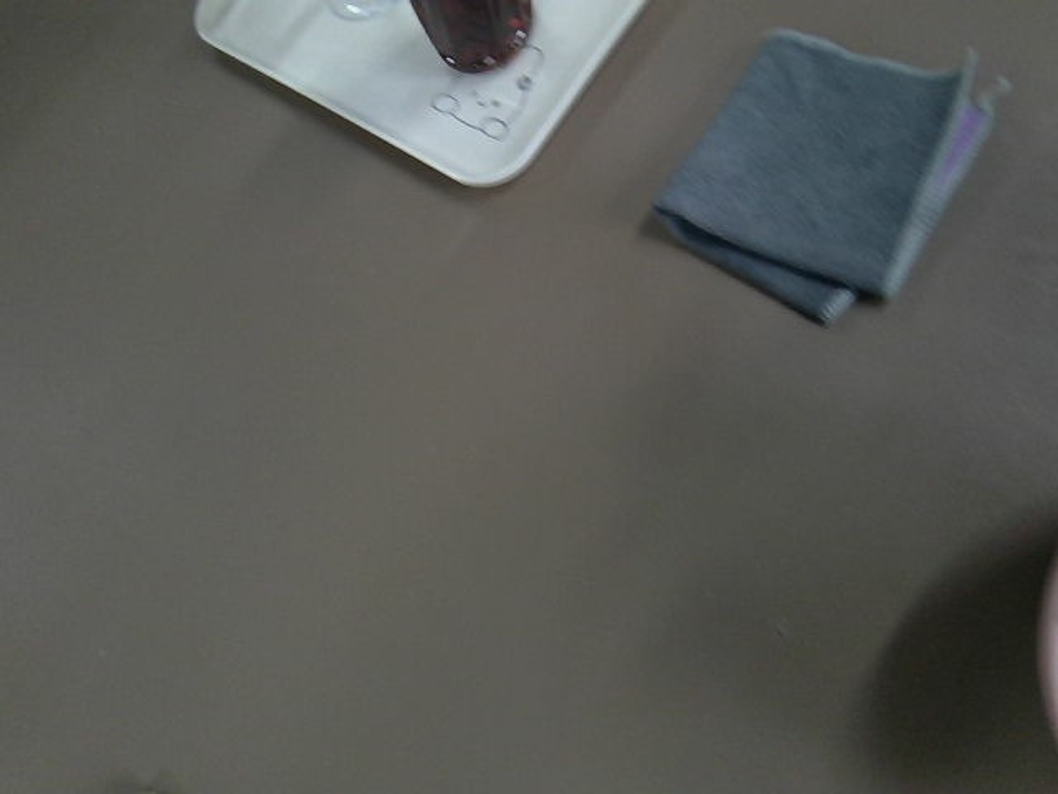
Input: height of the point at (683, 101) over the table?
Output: 0 mm
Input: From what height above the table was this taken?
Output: 380 mm
